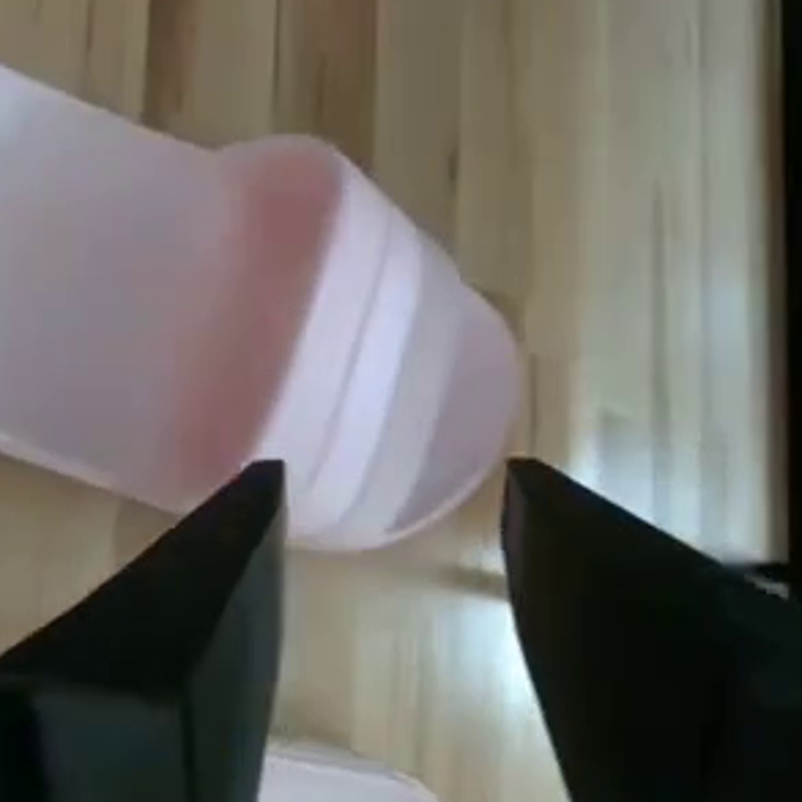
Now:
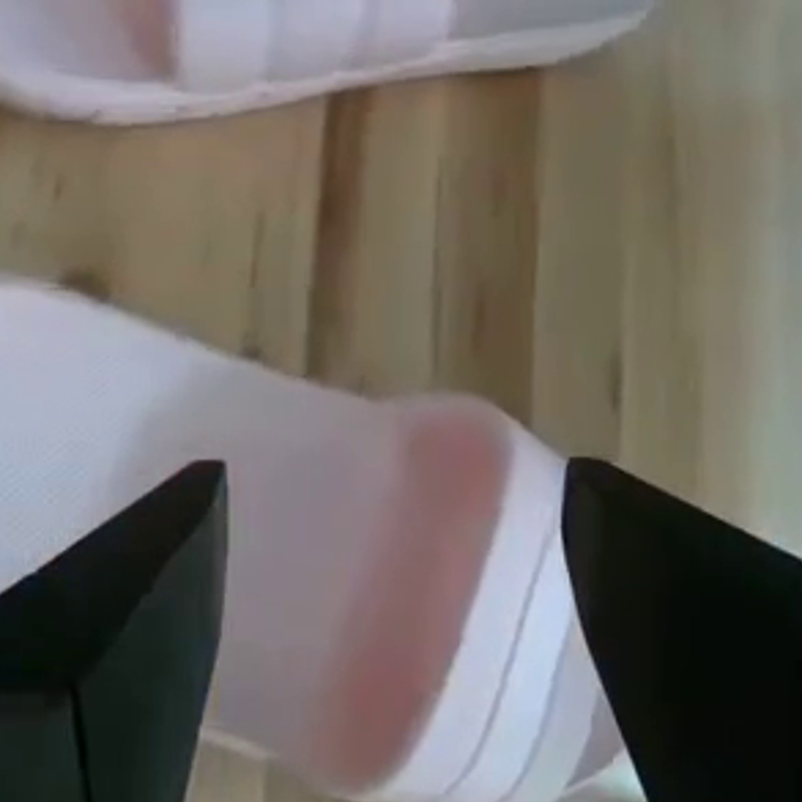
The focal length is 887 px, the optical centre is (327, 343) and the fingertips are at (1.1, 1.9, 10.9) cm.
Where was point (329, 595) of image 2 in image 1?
[169, 333]
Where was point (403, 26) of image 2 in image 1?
out of view
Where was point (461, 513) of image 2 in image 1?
[300, 247]
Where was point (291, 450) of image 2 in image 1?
[126, 192]
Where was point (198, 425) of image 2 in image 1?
[28, 156]
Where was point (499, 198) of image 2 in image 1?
out of view
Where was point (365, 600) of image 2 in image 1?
[204, 338]
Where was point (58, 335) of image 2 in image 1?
out of view
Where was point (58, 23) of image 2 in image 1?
out of view
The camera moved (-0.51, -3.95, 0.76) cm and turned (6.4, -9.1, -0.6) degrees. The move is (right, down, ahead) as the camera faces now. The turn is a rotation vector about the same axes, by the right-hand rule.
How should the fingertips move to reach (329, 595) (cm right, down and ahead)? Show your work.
In image 1: (169, 333)
Lens distortion: small
With the camera's turn undone = (169, 333) rotated by (-6.4, 9.1, 0.6) degrees = (311, 431)
Parallax in y = 431 - 595 = -164 px
Pixels from centre = 431 - 343 = 88 px
Depth = (focal length · move down - pixels from centre · move ahead) / parallax = (887 · (-3.95) - 88 · 0.76) / (-164) = (-3503.65 - 66.88) / (-164) = -3570.53 / (-164) = 21.8 cm
Right of the camera = (x - centre x) · depth / focal length = (329 - 327) · 21.8 / 887 = 0.0 cm
Down from the camera = (y - centre y) · depth / focal length = (595 - 343) · 21.8 / 887 = 6.2 cm
From the fingertips = (right, down, depth) - fingertips = (0.0, 6.2, 21.8) - (1.1, 1.9, 10.9) = (-1.1, 4.3, 10.9) cm
Is that point where the fingertips would close? no
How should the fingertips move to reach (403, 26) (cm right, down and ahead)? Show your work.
In image 1: out of view, so can't triangulate
Depth by eye ≈ 21.5 cm
Right of the camera = (x - centre x) · depth / focal length = (403 - 327) · 21.5 / 887 = 1.8 cm
Down from the camera = (y - centre y) · depth / focal length = (26 - 343) · 21.5 / 887 = -7.7 cm
From the fingertips = (right, down, depth) - fingertips = (1.8, -7.7, 21.5) - (1.1, 1.9, 10.9) = (0.7, -9.6, 10.6) cm
Is that point where the fingertips would close? no
